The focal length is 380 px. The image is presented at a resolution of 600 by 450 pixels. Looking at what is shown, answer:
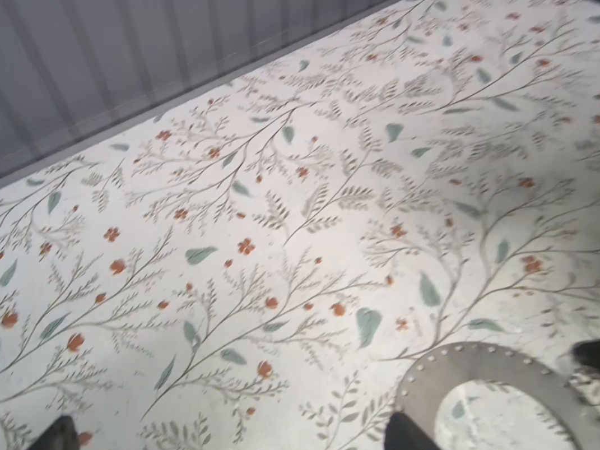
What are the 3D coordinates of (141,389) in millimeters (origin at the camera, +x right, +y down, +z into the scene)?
(-126, 122, 282)

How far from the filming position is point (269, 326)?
316mm

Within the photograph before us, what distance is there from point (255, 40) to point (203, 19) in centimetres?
9.5

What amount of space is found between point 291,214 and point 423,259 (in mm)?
124

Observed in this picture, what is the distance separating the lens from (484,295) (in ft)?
1.120

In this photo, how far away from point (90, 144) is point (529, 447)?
1.689 feet

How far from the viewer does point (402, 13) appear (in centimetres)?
60.9

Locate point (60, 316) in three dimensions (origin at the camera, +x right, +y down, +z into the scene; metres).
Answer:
(-0.218, 0.079, 0.311)

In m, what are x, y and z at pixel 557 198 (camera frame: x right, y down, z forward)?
(0.233, -0.024, 0.402)

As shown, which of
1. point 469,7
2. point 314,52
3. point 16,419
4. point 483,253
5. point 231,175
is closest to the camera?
point 16,419

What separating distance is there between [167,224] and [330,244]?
0.542 feet

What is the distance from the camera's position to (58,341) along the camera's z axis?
0.980 feet

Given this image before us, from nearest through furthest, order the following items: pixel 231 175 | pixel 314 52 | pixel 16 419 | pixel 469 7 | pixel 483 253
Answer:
pixel 16 419
pixel 483 253
pixel 231 175
pixel 314 52
pixel 469 7

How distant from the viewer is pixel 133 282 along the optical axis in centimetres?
33.4

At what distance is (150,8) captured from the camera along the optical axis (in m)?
0.431

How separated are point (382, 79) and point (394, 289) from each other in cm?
28.4

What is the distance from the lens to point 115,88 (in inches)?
18.15

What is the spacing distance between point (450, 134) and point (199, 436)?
0.380 metres

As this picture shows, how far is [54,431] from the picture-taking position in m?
0.076

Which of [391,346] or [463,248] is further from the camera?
[463,248]

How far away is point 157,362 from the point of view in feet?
0.964

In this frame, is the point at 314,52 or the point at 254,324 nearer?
the point at 254,324
